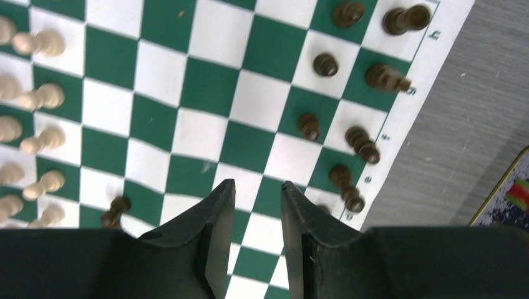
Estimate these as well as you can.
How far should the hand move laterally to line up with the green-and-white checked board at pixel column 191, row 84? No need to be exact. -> 5 cm left
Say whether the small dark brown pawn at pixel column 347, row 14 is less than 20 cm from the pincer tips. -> yes
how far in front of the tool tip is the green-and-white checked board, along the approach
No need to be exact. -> 8 cm
